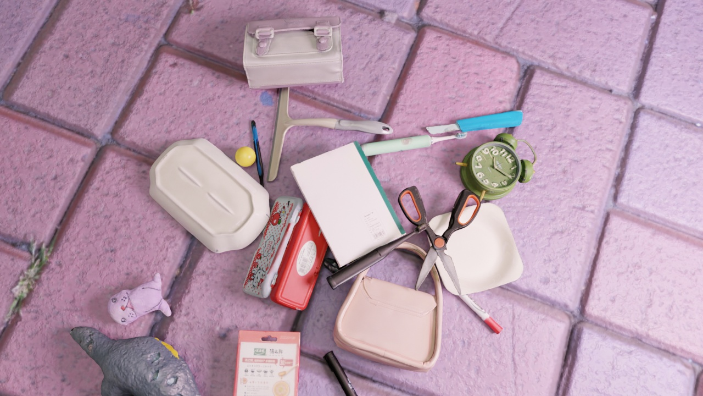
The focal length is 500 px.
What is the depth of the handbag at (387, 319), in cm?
93.9
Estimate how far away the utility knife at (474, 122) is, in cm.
105.6
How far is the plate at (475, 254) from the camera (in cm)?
98.1
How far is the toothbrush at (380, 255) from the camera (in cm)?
92.5
